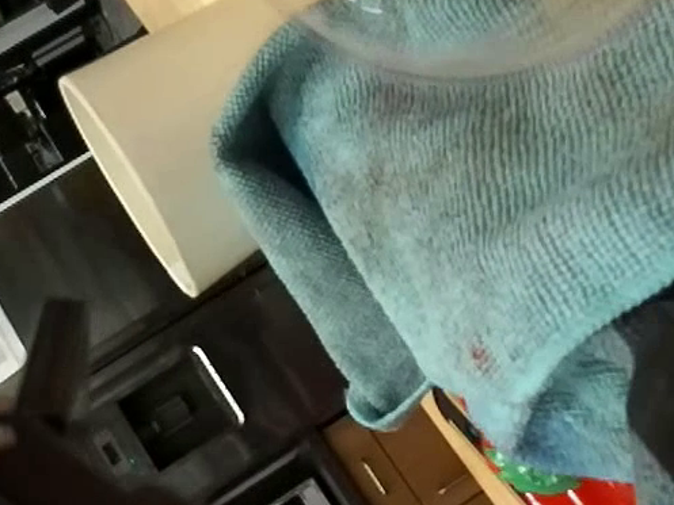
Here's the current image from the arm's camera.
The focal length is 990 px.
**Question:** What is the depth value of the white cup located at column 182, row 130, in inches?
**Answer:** The white cup located at column 182, row 130 sits about 13.1 inches away.

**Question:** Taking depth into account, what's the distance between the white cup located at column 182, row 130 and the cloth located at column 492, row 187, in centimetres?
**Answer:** 13.5 centimetres or so.

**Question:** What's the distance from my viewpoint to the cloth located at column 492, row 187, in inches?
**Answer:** Around 9.1 inches.

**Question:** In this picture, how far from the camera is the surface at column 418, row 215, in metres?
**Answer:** Its depth is about 0.250 metres.

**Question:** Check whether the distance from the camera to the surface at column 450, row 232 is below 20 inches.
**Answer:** Yes

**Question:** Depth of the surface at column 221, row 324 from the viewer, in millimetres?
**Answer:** I'd estimate 2372 millimetres.

